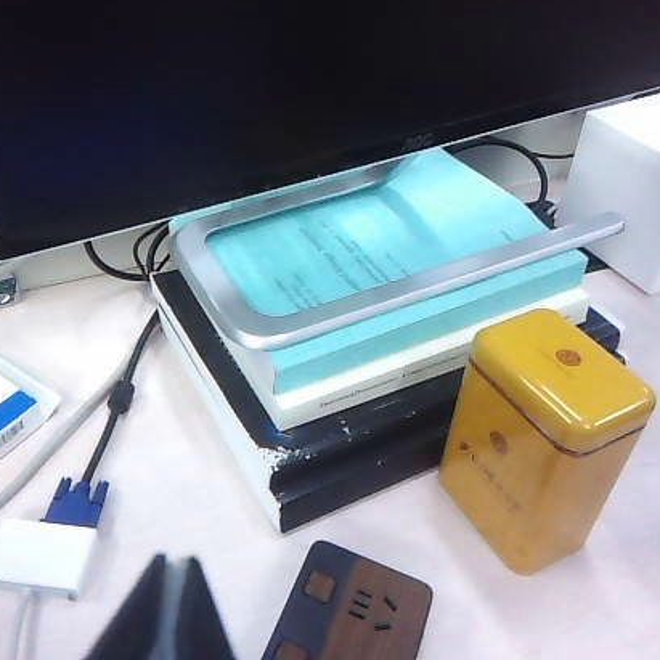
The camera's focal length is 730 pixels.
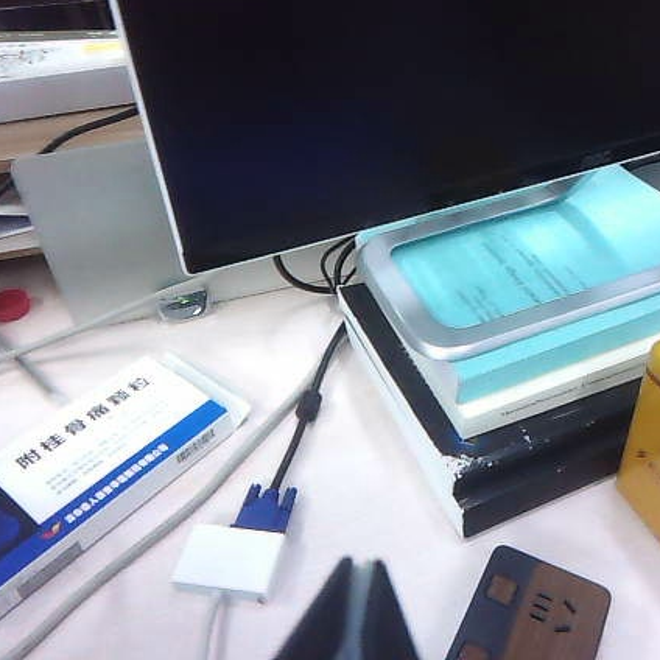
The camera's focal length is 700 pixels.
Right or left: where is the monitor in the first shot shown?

left

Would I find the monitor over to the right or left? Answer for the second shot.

right

